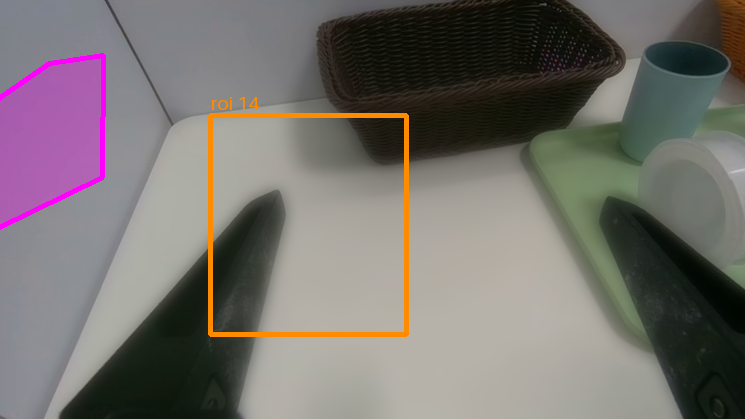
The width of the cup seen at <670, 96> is 7 cm.
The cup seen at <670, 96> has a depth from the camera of 38 cm.
